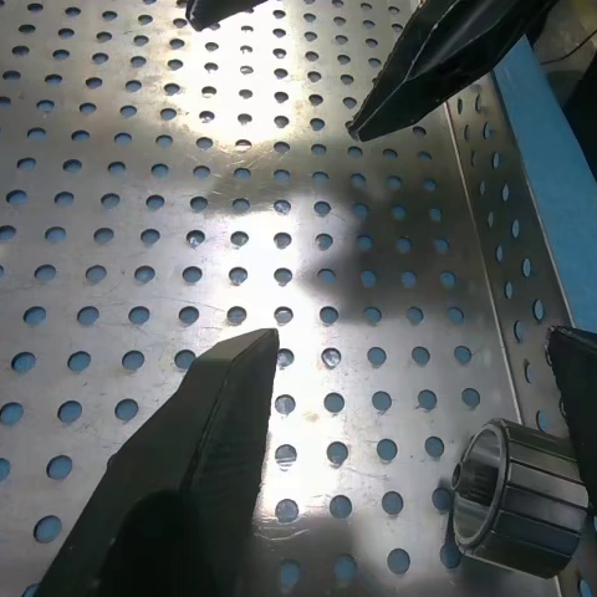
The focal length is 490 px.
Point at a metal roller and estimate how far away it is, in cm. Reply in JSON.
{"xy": [519, 490], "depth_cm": 10.7}
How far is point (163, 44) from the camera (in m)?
0.204
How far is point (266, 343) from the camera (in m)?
0.099
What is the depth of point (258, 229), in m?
0.166
